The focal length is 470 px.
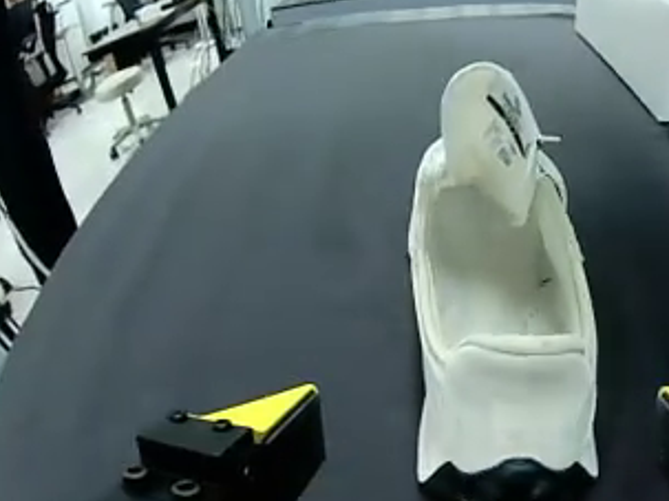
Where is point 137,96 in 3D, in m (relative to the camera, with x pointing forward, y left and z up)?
(3.449, 1.704, 1.184)

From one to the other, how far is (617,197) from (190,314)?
36.1cm

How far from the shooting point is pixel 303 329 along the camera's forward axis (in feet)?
1.028

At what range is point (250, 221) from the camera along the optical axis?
42.1cm

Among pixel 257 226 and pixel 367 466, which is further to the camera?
pixel 257 226

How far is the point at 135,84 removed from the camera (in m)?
2.497

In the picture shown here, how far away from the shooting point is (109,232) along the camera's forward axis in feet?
1.553

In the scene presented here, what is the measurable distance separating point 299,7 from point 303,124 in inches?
33.23

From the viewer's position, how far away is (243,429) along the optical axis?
83 mm

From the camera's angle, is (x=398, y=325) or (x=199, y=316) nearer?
(x=398, y=325)

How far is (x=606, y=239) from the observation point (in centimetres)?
30.2

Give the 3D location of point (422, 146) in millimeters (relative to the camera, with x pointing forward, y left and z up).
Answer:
(450, -86, 104)

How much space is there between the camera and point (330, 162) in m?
0.465

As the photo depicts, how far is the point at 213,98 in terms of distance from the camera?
699 mm

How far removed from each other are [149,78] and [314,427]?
440.1 centimetres

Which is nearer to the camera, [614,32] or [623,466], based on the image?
[623,466]

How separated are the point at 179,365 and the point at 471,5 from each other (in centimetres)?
91.3
